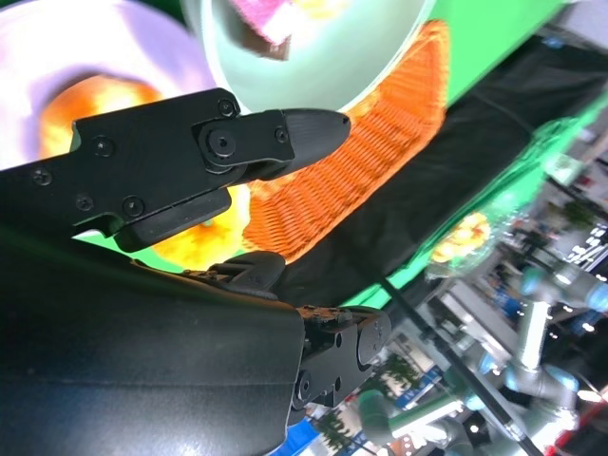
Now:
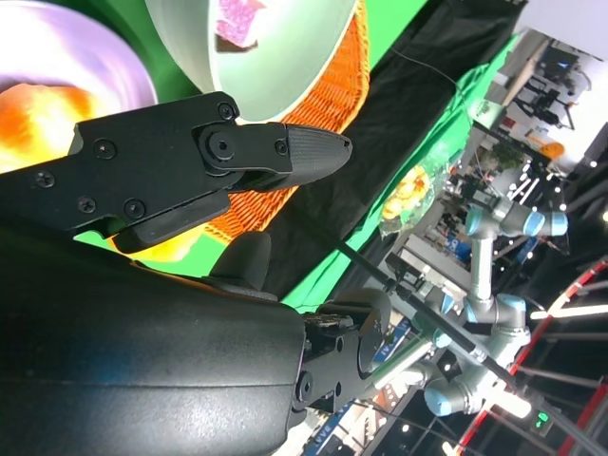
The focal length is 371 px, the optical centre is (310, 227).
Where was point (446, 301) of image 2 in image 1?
[486, 361]
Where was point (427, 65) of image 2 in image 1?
[506, 110]
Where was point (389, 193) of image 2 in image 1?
[444, 236]
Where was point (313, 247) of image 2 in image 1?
[353, 276]
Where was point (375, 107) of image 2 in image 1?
[444, 145]
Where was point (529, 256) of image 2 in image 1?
[589, 329]
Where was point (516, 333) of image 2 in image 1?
[560, 413]
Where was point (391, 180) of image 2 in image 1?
[447, 222]
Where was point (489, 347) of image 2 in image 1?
[527, 422]
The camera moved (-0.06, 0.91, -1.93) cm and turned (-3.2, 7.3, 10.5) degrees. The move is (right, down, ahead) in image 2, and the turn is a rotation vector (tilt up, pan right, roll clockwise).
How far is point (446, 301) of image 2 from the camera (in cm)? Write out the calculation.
In image 1: (486, 361)
Lens distortion: small
Without the rotation = (486, 361) rotated by (3.2, -7.3, -10.5) degrees = (447, 304)
Disparity in y = 304 − 301 = 3 px, too small to triangulate
Depth by eye ≈ 146.3 cm
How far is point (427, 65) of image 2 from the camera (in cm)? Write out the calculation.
In image 1: (506, 110)
Lens distortion: small
Without the rotation = (506, 110) rotated by (3.2, -7.3, -10.5) degrees = (428, 65)
Disparity in x = 428 − 427 = 1 px, too small to triangulate
Depth by eye ≈ 101.8 cm
